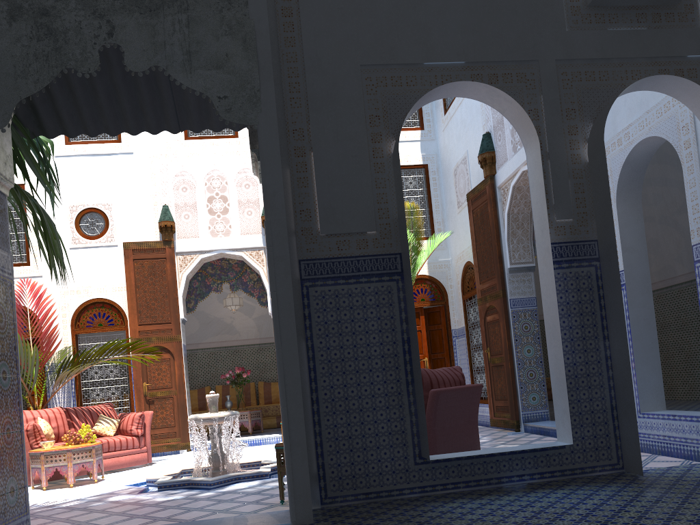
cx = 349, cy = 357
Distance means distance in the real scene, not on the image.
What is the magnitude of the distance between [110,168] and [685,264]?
6.72 metres

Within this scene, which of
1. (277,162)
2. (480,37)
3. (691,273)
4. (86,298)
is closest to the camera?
(277,162)

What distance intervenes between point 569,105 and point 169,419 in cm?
553

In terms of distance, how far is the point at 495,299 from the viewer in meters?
5.92

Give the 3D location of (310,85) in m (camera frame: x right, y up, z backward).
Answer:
(-0.18, 1.24, -2.73)

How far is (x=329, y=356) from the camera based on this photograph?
8.79 ft

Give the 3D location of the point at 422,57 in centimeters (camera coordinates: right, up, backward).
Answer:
(34, 140, -281)

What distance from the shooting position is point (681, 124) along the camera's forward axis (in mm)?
3251

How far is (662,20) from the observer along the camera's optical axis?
2974 mm

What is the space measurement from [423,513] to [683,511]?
90 centimetres

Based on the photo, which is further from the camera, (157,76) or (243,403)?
(243,403)

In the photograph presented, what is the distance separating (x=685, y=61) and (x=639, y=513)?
2318mm

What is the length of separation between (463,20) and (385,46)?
406 millimetres

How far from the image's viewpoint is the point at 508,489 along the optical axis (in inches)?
105

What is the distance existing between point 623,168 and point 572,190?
1252 millimetres

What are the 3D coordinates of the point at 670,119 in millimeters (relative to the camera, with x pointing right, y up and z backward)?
(1786, 1326, -3339)

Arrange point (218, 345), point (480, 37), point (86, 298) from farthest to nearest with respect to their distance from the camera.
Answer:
point (218, 345) → point (86, 298) → point (480, 37)

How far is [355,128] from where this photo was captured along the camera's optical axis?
108 inches

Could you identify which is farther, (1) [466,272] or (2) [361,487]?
(1) [466,272]

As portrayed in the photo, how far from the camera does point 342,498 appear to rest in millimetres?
2648

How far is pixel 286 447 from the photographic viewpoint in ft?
7.70

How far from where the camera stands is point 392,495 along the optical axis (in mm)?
2674

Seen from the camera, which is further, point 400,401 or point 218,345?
point 218,345
